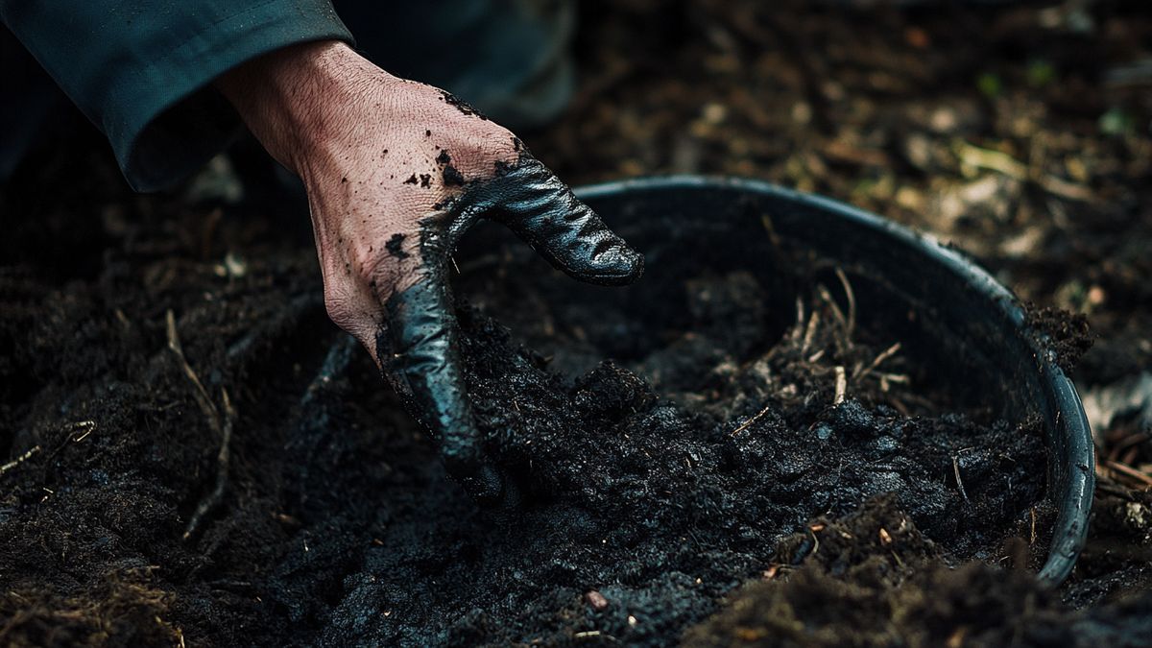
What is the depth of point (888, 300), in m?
0.993
